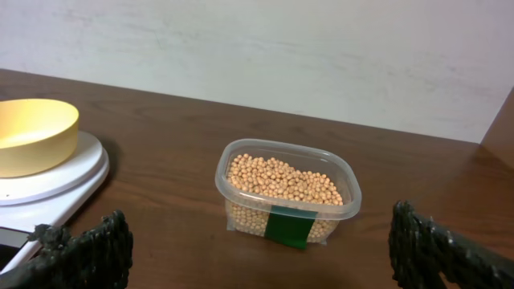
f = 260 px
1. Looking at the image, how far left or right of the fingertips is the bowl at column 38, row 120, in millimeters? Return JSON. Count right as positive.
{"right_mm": -278}
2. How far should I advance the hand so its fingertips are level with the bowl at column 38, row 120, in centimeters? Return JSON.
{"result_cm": 23.8}
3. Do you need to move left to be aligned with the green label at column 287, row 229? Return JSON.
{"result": false}
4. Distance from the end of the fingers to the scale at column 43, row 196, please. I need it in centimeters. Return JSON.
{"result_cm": 28.0}
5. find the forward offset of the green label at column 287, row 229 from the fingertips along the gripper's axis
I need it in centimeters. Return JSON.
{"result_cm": 14.3}
